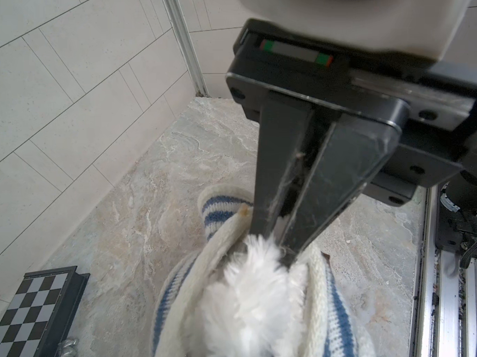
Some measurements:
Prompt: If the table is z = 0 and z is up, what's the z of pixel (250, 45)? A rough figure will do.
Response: around 357mm

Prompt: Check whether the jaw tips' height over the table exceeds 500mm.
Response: no

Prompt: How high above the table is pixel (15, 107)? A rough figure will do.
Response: around 244mm

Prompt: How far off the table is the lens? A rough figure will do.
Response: around 395mm

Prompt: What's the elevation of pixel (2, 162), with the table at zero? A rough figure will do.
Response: around 188mm

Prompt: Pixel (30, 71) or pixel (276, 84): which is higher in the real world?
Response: pixel (276, 84)

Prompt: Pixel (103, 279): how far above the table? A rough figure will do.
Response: around 0mm

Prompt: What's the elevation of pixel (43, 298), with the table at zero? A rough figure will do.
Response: around 38mm

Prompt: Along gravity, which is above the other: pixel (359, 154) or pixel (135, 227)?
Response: pixel (359, 154)

